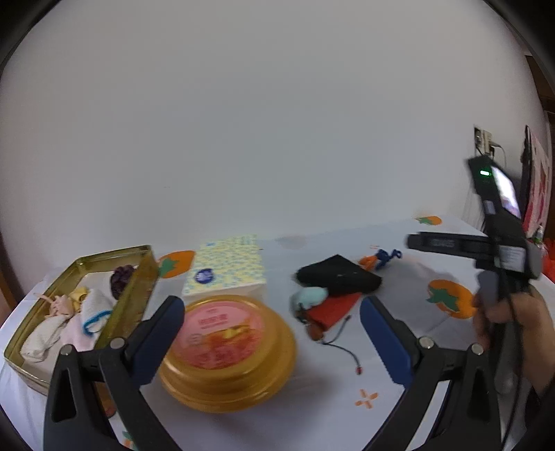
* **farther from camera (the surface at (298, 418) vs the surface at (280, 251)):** The surface at (280, 251)
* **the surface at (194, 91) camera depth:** 282 millimeters
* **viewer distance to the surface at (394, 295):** 235 millimeters
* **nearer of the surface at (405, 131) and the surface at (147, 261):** The surface at (147, 261)
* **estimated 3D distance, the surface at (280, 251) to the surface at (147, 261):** 226 millimeters
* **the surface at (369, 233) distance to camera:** 409 millimeters
